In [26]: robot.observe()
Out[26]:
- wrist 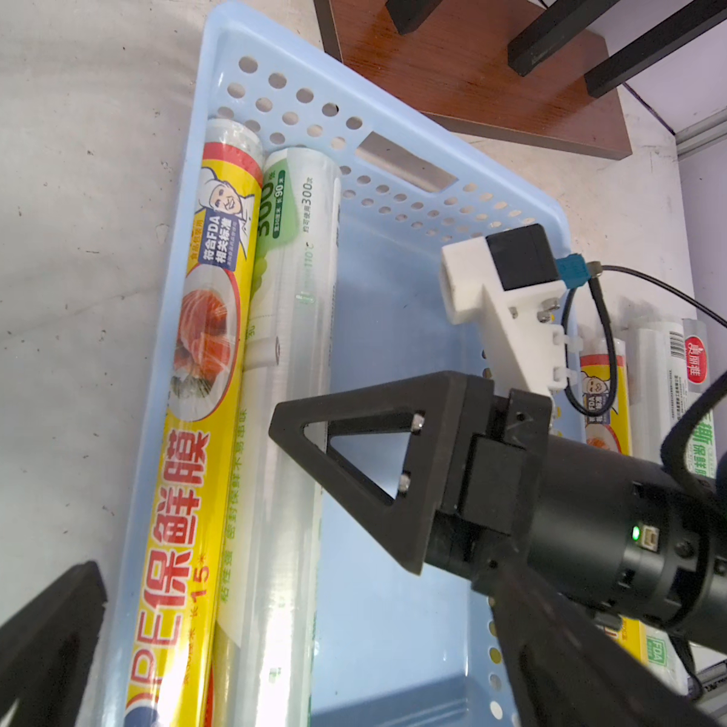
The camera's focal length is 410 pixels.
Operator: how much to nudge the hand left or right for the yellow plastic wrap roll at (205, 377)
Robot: 45 millimeters left, roughly.
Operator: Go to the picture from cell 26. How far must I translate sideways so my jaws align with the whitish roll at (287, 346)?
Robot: Around 9 millimeters left.
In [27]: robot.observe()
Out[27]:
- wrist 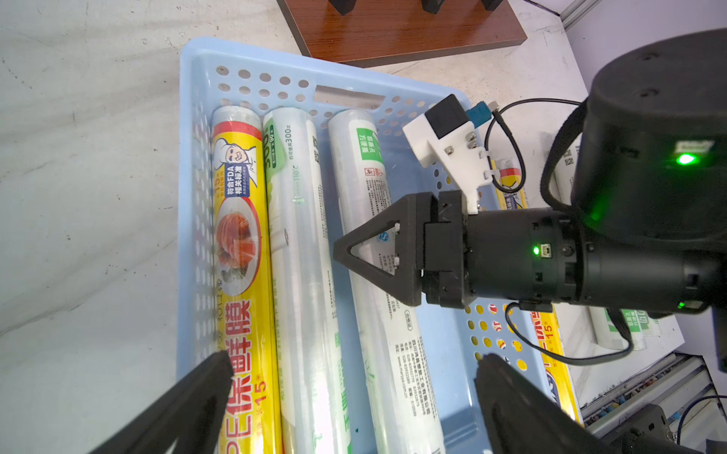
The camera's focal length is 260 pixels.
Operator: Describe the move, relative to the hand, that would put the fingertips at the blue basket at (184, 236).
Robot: Go 95 millimeters left, 19 millimeters up and 59 millimeters forward.
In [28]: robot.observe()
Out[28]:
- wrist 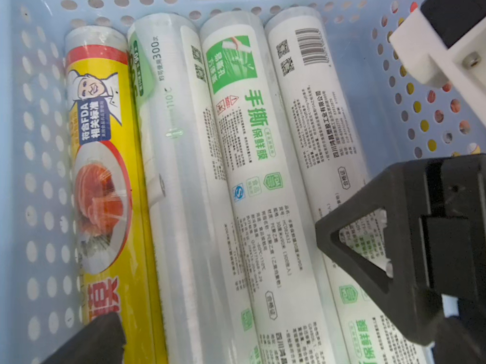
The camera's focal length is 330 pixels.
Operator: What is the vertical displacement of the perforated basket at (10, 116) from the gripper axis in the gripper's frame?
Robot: Estimate: 35 millimeters up.
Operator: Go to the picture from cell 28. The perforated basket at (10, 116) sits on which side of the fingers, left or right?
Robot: The answer is left.
